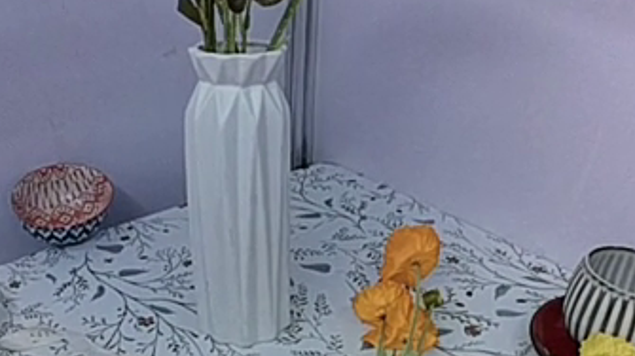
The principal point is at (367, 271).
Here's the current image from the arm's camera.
1. Estimate the camera-relative 3D coordinates of the grey striped mug. Units: metres. Axes: x right, y down, z forward.
(0.201, 0.017, 0.480)
2. Relative to the camera, what is the 3D location of the orange flower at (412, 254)? Give three values in metres along the axes x right, y down, z forward.
(0.041, -0.015, 0.573)
3. Report x, y, z in metres for the white vase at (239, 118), relative to the camera, with axes x right, y down, z forward.
(-0.088, -0.106, 0.434)
